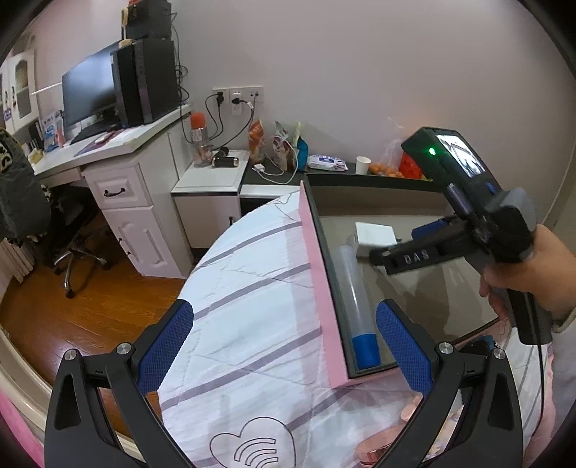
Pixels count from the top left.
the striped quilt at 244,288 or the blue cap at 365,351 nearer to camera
the blue cap
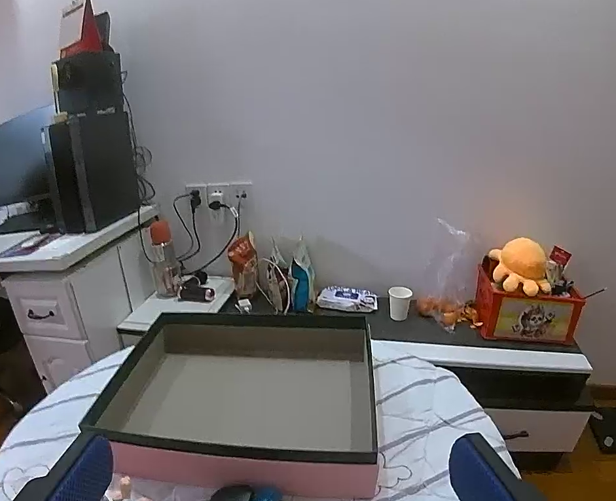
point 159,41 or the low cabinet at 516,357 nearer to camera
the low cabinet at 516,357
